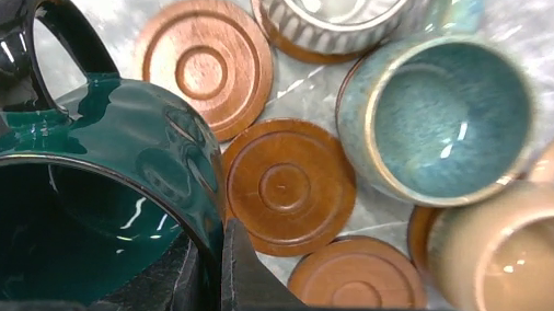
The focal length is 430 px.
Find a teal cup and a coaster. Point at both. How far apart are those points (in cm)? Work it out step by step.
Teal cup: pixel (437, 107), depth: about 30.1 cm
Coaster: pixel (291, 179), depth: about 33.5 cm
Offset in the image plane: about 11.0 cm
Depth offset = 33.5 - 30.1 = 3.4 cm
Total distance = sqrt(offset in the image plane^2 + depth offset^2) = sqrt(11.0^2 + 3.4^2) = 11.5 cm
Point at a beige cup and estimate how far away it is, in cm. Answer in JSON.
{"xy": [524, 250], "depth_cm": 31.9}
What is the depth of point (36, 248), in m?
0.161
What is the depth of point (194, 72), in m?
0.331
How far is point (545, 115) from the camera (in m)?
0.311
